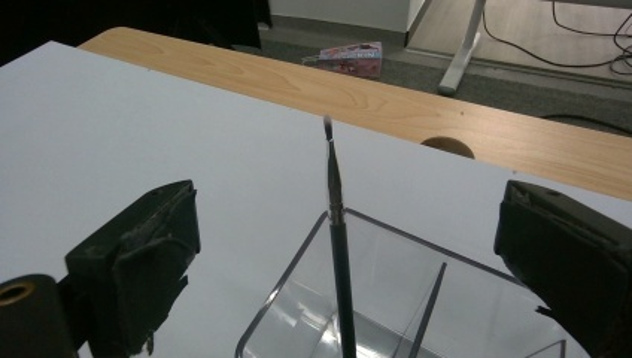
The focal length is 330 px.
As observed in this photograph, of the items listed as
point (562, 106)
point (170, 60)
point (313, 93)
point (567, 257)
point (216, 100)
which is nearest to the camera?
point (567, 257)

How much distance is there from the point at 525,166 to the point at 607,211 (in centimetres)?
6.7

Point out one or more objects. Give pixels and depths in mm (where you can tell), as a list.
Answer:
- slim dark brush [339,246]: 115 mm
- clear holder [298,297]

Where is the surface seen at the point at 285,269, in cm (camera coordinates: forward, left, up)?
(21.3, 2.0, -6.0)

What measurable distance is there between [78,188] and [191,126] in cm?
10.9

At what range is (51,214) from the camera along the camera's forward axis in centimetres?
25.8

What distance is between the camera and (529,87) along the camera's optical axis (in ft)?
4.37

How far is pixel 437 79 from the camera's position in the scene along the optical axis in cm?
140.6

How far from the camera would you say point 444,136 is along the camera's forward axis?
308 mm

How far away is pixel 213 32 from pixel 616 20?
6.403ft

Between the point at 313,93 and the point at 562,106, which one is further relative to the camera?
the point at 562,106

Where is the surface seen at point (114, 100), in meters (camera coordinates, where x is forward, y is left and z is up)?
(0.352, 0.220, 0.085)

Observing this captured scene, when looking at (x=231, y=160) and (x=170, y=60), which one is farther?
(x=170, y=60)

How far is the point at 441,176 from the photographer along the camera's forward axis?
252 millimetres

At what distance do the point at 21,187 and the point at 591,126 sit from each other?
155.3cm

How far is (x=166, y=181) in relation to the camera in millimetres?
270

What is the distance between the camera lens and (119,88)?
1.197ft

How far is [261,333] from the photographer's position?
0.19m
